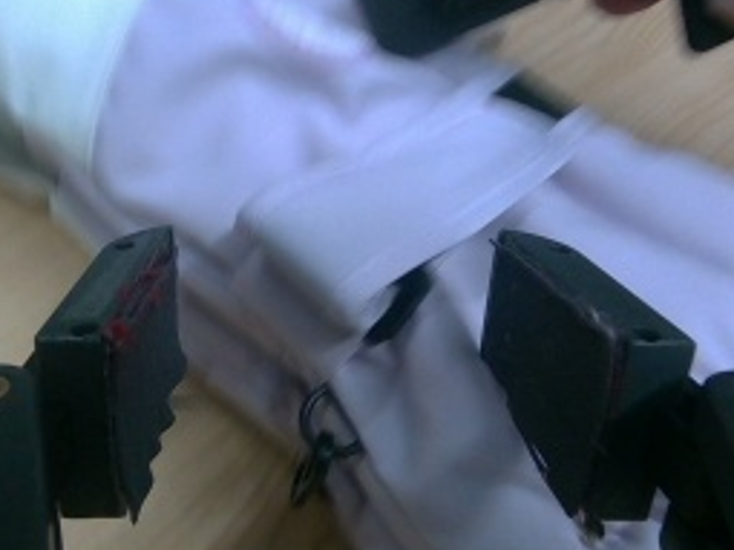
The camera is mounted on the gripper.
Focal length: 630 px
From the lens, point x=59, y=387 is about 66 millimeters away.
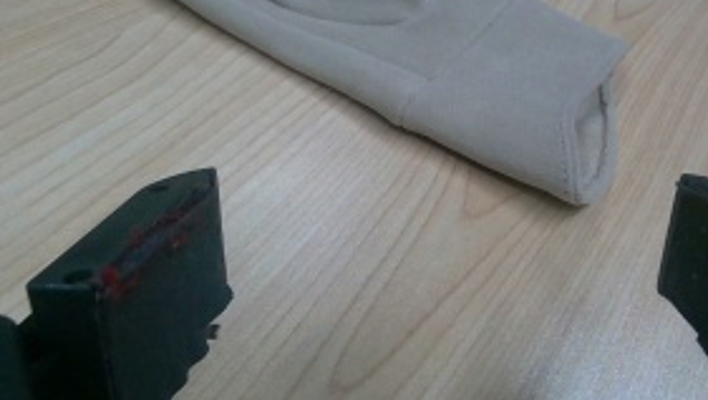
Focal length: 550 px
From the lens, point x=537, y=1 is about 201 millimeters away.
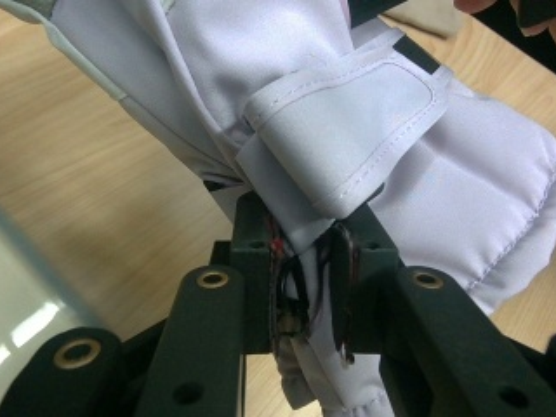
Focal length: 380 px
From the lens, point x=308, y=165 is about 82 millimeters away.
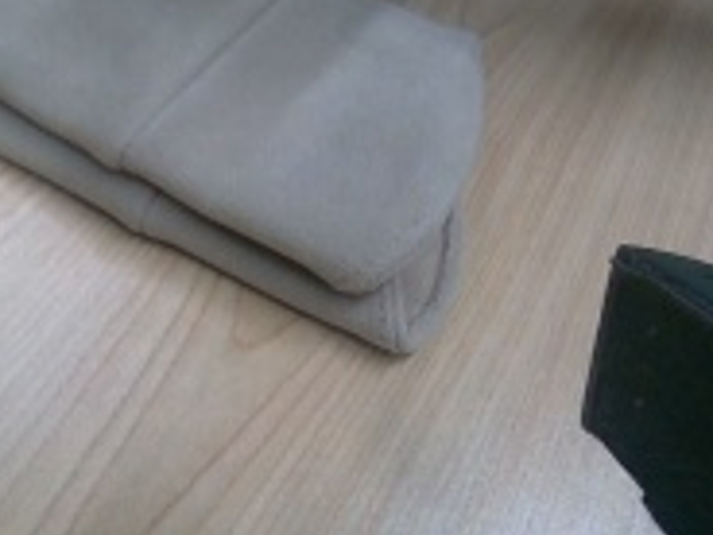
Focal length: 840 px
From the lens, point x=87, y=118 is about 162 millimeters away.
